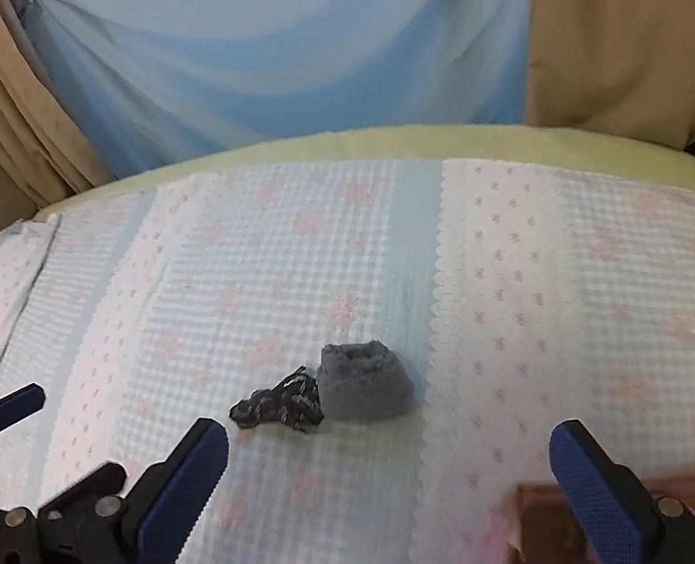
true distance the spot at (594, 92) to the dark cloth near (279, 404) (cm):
69.7
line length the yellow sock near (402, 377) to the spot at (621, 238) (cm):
not in frame
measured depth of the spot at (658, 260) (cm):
37.7
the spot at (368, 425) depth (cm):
38.3
